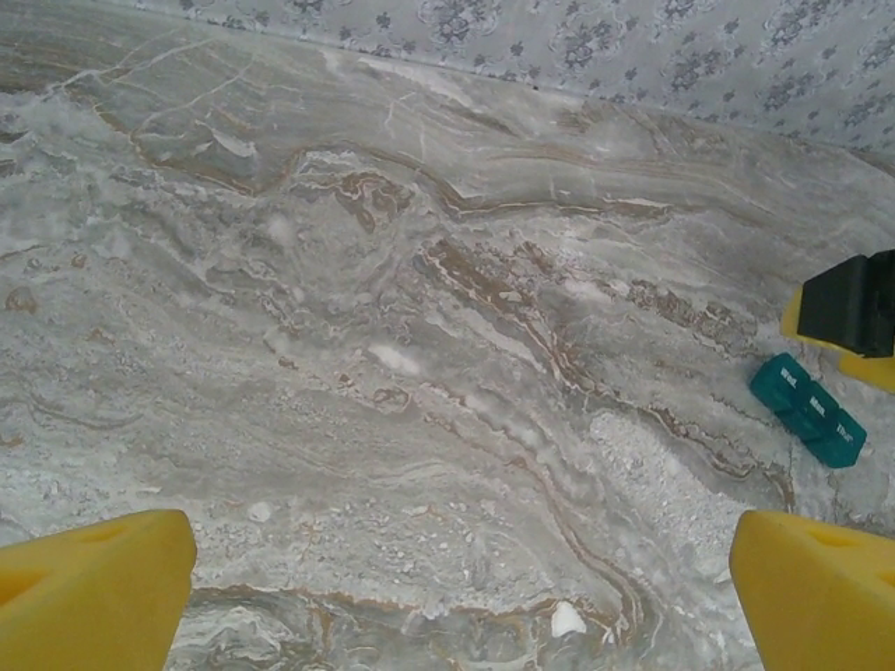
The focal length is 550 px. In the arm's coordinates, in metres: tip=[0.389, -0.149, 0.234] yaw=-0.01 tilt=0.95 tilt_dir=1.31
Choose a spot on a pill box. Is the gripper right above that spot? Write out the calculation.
Pill box: at (807, 408)
Spot straight below the gripper: (326, 587)
Error right in the image ≈ 0.331 m
Error up in the image ≈ 0.120 m
Image right, in the arm's axes = (cos(yaw), sin(yaw)) = (cos(-0.01), sin(-0.01)) = (1.000, -0.010)
Image up, in the arm's axes = (-sin(yaw), cos(yaw)) = (0.010, 1.000)
Move = error right × image right + error up × image up = 0.331 × (1.000, -0.010) + 0.120 × (0.010, 1.000) = (0.332, 0.117) m
Target = tip + move = (0.389, -0.149) + (0.332, 0.117) = (0.721, -0.032) m
Length of the move = √(0.332² + 0.117²) = 0.352 m
Lined up (within 0.02 m)? 0.352 ≥ 0.02, so no
